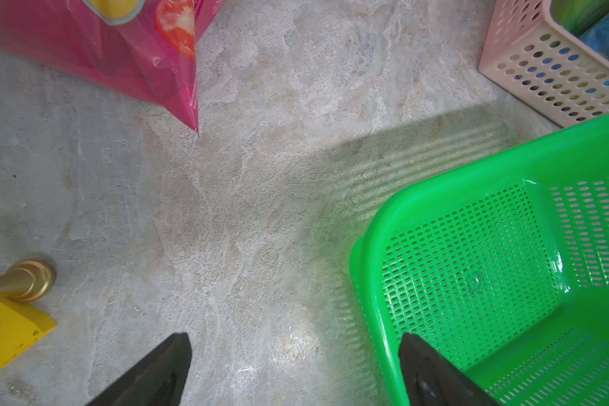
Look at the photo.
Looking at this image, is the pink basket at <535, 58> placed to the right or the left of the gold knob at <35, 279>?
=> Right
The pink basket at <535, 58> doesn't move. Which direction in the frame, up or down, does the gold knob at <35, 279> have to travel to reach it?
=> Up
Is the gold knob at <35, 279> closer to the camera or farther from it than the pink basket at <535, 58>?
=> Closer
